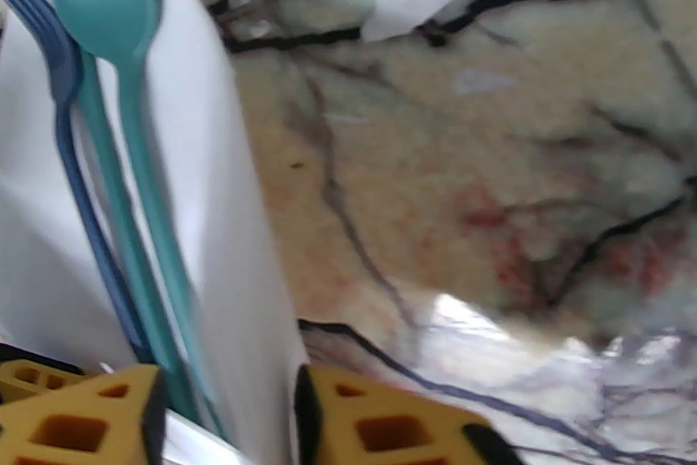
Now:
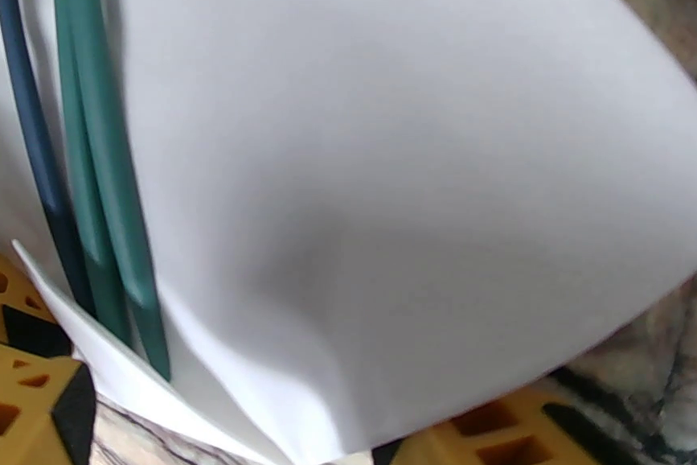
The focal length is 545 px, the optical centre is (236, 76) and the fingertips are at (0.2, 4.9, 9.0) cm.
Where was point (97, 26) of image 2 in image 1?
[160, 204]
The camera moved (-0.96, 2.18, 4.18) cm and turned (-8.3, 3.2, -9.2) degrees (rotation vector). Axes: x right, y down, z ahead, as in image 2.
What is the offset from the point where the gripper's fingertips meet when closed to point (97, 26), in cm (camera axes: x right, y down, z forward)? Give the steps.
In image 1: (160, 204)
Lens distortion: too large to triangulate
Depth ≈ 11.1 cm
Right of the camera = (x - centre x) * depth / focal length = (97 - 236) * 11.1 / 545 = -2.8 cm
Down from the camera = (y - centre y) * depth / focal length = (26 - 76) * 11.1 / 545 = -1.0 cm
From the fingertips = (right, down, depth) - fingertips = (-2.8, -1.0, 11.1) - (0.2, 4.9, 9.0) = (-3.0, -5.9, 2.1) cm
Would closing now pinch that exact spot? no
